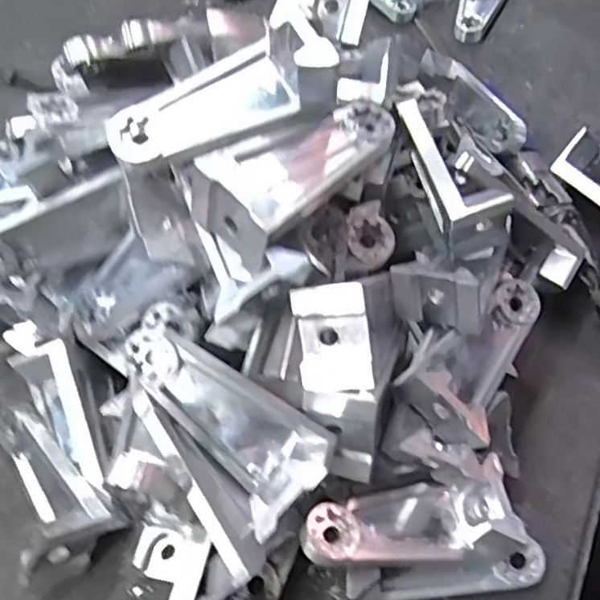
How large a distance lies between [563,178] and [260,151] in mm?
231

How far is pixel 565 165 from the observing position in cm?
39.2

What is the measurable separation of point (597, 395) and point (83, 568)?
292 millimetres

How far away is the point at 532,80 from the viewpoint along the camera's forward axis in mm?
493

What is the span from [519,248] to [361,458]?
188 mm

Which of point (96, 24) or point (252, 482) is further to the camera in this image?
point (96, 24)

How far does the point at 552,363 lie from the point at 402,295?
121 mm

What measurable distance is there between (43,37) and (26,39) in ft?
0.05

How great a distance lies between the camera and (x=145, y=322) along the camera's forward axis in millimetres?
287

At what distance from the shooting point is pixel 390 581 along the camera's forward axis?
0.29 meters

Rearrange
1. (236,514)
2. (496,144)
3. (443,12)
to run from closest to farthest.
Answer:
1. (236,514)
2. (496,144)
3. (443,12)

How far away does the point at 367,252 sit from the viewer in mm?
297

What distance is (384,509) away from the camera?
28.6cm

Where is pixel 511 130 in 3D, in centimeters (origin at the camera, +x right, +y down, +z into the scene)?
(13.6, -10.9, 39.9)

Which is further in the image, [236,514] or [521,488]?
[521,488]

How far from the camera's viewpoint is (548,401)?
350mm

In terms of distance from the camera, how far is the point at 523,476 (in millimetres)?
322

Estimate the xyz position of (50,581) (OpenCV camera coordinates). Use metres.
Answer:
(-0.121, 0.137, 0.306)

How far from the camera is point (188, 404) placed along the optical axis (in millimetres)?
270

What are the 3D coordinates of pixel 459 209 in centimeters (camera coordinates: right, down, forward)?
(7.7, -4.3, 29.7)

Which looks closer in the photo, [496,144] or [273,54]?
[273,54]

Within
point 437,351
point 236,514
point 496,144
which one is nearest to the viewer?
point 236,514

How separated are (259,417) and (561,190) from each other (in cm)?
25.4
